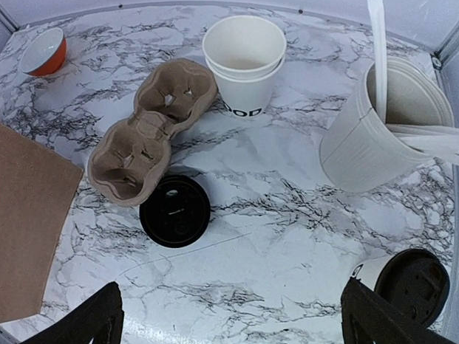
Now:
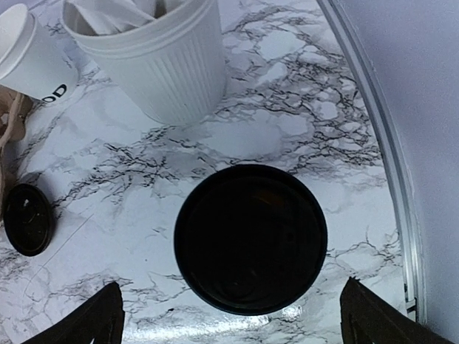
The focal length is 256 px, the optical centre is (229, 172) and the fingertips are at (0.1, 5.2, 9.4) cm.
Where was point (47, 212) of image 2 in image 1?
[208, 215]
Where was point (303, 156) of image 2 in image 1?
[412, 245]
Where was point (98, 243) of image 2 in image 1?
[245, 259]
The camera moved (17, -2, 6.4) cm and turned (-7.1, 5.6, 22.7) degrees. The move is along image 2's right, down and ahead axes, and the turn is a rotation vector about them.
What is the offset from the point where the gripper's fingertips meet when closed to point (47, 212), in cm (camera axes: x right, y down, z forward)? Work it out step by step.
Match in image 1: (208, 215)
Lens distortion: too large to triangulate
Depth ≈ 24.0 cm
Right of the camera ≈ -21.0 cm
Down from the camera ≈ 4.6 cm
Offset = (right, down, depth) - fingertips = (-21.0, 4.6, 24.0) - (0.1, 5.2, 9.4) = (-21.1, -0.6, 14.6) cm
If I closed now, would that point be between the fingertips? no
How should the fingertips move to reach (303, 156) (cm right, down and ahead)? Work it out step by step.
Match in image 1: (412, 245)
Lens distortion: too large to triangulate
Depth ≈ 25.5 cm
Right of the camera ≈ 7.6 cm
Down from the camera ≈ -1.6 cm
Offset = (right, down, depth) - fingertips = (7.6, -1.6, 25.5) - (0.1, 5.2, 9.4) = (7.5, -6.8, 16.1) cm
If I closed now, would that point be between the fingertips? no
